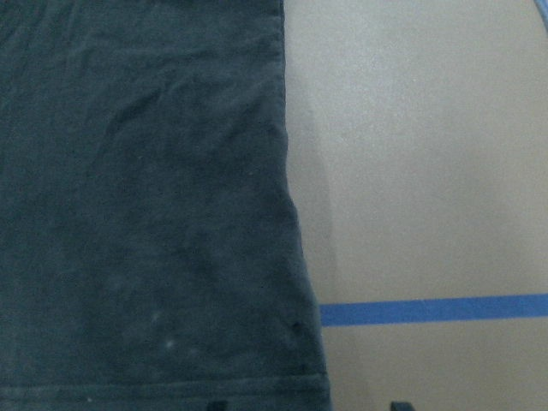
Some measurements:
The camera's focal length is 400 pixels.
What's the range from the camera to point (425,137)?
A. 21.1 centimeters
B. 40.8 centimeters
A

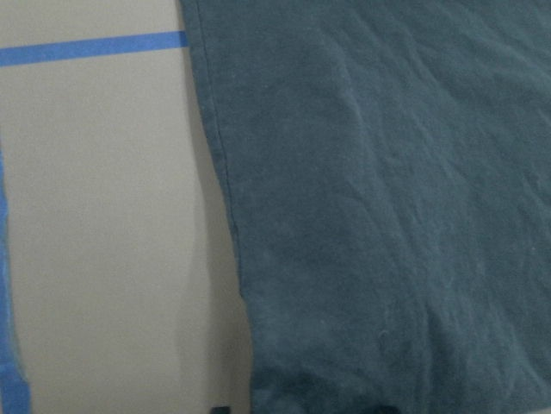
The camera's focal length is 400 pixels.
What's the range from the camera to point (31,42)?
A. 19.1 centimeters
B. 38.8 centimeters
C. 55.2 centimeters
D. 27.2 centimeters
A

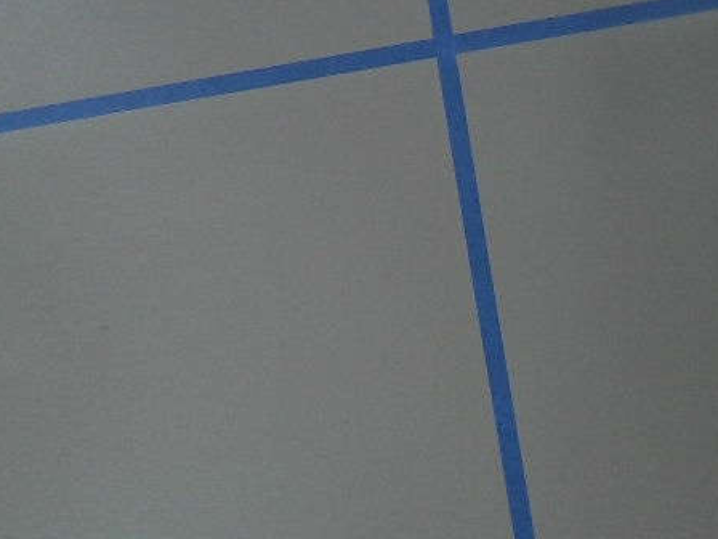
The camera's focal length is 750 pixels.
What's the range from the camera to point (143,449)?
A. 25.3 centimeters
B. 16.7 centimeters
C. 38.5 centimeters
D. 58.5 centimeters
C

